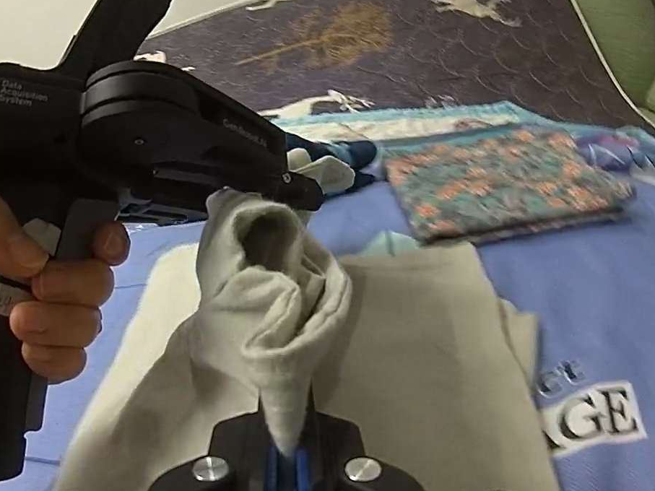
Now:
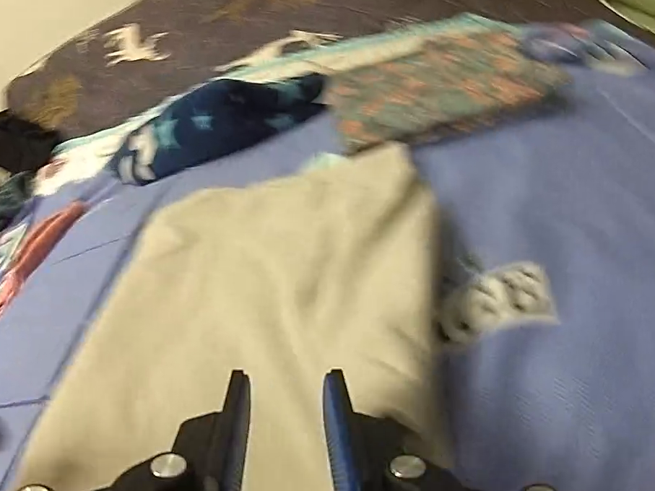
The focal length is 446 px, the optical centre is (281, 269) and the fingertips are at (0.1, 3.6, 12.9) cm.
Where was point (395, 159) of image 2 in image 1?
[477, 253]
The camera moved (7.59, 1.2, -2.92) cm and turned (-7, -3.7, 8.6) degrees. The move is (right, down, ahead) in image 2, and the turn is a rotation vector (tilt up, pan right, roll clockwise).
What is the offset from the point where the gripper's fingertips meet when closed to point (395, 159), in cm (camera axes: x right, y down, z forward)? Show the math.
In image 1: (477, 253)
Lens distortion: too large to triangulate
Depth by eye ≈ 32.8 cm
Right of the camera ≈ 8.8 cm
Down from the camera ≈ -8.5 cm
Offset = (right, down, depth) − fingertips = (8.8, -8.5, 32.8) − (0.1, 3.6, 12.9) = (8.7, -12.1, 19.9) cm
Between the fingers? no
